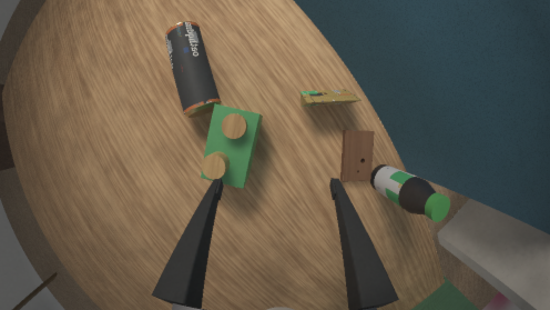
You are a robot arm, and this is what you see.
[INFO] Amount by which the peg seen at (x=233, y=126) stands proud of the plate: 13 millimeters
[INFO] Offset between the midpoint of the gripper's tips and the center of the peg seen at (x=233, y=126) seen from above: 61 millimeters
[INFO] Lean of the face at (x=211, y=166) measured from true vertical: 90 degrees
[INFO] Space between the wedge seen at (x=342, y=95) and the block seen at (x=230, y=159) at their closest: 57 millimeters
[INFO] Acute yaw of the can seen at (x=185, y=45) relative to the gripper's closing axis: 72 degrees
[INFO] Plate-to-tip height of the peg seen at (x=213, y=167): 23 millimeters
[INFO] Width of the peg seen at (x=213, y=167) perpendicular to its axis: 27 millimeters
